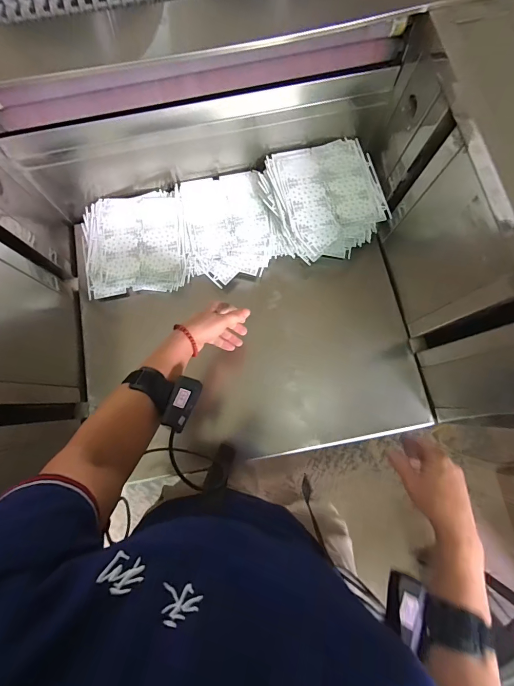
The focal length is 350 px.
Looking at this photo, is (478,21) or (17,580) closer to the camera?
(17,580)

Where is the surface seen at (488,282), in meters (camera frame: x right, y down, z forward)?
(0.325, -0.091, 0.518)

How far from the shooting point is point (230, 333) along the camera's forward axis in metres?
0.607

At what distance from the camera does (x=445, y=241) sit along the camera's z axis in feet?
1.928

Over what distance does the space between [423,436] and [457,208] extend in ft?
3.202

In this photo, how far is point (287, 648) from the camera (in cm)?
21.9

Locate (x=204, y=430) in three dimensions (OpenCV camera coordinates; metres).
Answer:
(-0.146, 0.226, 0.959)

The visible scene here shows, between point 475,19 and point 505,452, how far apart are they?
1234 millimetres

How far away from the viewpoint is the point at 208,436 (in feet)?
3.148

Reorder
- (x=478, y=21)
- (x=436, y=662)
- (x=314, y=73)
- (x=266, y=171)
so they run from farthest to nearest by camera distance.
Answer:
1. (x=266, y=171)
2. (x=314, y=73)
3. (x=478, y=21)
4. (x=436, y=662)

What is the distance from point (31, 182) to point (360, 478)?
1.297m

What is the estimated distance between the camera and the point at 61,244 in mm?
776

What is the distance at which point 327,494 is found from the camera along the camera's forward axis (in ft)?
4.269

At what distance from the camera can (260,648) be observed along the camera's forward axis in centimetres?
21.4

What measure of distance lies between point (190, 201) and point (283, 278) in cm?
26.8

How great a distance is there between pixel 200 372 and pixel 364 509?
787mm

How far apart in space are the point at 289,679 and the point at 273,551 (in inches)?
3.84

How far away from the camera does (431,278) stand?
65.4 cm

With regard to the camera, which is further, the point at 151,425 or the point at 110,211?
the point at 110,211

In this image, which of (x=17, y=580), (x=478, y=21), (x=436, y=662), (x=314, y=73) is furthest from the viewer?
(x=314, y=73)

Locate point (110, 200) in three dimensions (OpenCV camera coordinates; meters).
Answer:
(-0.327, -0.320, 0.740)

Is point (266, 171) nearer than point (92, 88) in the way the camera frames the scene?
No

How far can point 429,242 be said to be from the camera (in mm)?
636
